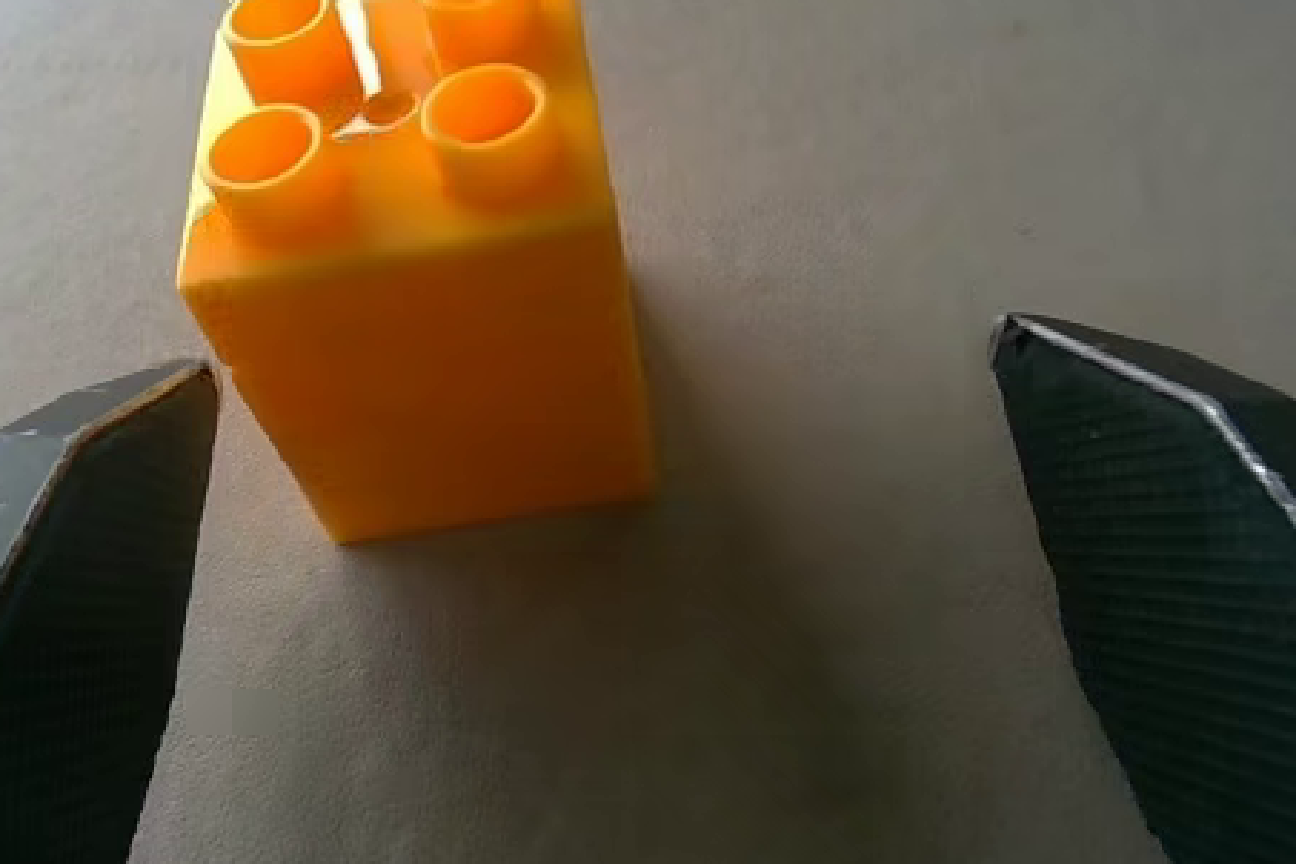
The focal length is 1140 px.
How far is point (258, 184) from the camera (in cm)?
7.7
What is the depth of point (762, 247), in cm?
12.0
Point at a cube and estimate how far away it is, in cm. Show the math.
Position in the image: (419, 250)
Opposite edges: (178, 287), (614, 208)
Size in the image = sqrt((614 - 178)**2 + (287 - 208)**2) = 443 px
Physical size ~ 3.1 cm
Distance from the camera = focal length * physical size / size in the image = 1140 * 3.1 / 443 = 8.0 cm
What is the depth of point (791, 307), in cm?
11.4
